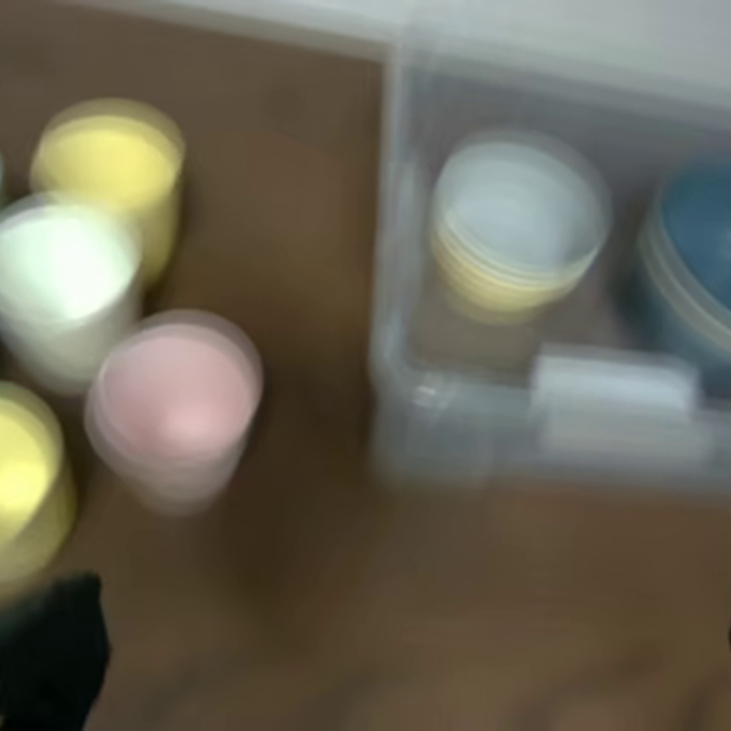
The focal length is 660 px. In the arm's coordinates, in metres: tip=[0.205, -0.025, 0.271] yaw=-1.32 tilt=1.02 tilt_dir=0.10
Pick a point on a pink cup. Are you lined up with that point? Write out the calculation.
Pink cup: pixel (173, 399)
Going straight down, the gripper lands at: (276, 716)
Gap right in the picture ≈ -0.076 m
Gap up in the picture ≈ 0.159 m
Picture right, in the arm's axes = (cos(yaw), sin(yaw)) = (cos(-1.32), sin(-1.32)) = (0.248, -0.969)
Picture up, in the arm's axes = (-sin(yaw), cos(yaw)) = (0.969, 0.248)
Move = gap right · picture right + gap up · picture up = -0.076 · (0.248, -0.969) + 0.159 · (0.969, 0.248) = (0.135, 0.113) m
New position = tip + move = (0.205, -0.025) + (0.135, 0.113) = (0.340, 0.088) m
Distance to move = √(0.135² + 0.113²) = 0.176 m
Lined up (within 0.02 m)? 0.176 ≥ 0.02, so no
